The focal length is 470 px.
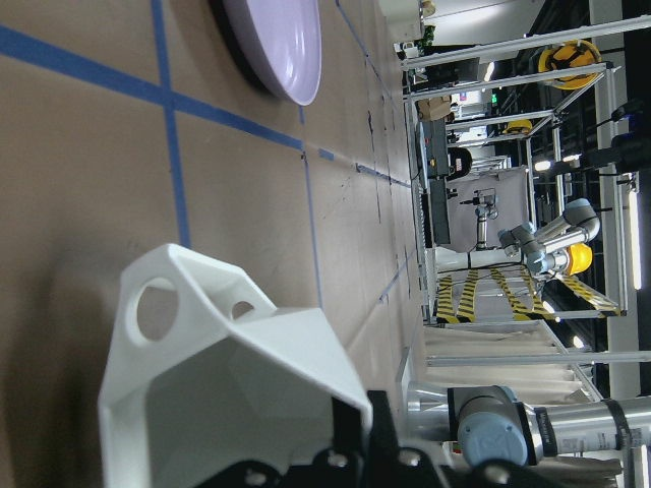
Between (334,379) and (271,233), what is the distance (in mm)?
230

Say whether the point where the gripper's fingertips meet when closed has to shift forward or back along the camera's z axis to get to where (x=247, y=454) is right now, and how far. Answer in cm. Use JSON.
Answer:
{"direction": "forward", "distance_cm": 2.0}

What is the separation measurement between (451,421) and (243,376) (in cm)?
93.0

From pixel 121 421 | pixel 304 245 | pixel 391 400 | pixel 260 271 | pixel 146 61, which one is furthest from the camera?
pixel 391 400

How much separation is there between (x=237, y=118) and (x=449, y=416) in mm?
887

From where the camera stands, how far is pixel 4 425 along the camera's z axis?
5.50 inches

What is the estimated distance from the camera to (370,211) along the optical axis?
33.32 inches

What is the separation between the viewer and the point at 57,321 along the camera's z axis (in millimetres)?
162

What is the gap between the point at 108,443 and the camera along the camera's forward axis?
132mm

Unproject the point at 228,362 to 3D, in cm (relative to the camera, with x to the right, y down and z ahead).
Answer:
(-3.8, 4.5, 17.6)

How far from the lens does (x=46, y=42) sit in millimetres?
168

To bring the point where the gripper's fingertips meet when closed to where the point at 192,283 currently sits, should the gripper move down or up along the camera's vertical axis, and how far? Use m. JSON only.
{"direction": "up", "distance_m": 0.046}

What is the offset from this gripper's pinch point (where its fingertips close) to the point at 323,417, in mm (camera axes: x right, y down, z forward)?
(-14, 6, 15)

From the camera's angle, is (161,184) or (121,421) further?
(161,184)

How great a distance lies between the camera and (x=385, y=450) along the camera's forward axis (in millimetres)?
120

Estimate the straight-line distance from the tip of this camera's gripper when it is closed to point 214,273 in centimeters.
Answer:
8.0

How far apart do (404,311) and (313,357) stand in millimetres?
1122

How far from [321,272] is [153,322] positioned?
31.9 centimetres

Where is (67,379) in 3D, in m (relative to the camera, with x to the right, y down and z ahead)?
(-0.092, 0.048, 0.164)

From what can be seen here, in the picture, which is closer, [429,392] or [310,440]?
[310,440]

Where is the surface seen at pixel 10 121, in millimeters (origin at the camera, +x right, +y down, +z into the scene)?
(-103, -39, 152)

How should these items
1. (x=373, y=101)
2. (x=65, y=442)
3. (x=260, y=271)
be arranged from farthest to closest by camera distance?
(x=373, y=101)
(x=260, y=271)
(x=65, y=442)

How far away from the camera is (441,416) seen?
1.013m

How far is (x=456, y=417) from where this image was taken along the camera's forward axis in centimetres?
99.7

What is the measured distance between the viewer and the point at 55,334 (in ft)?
0.529

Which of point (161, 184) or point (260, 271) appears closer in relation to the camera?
point (161, 184)

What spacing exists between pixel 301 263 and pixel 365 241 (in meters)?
0.349
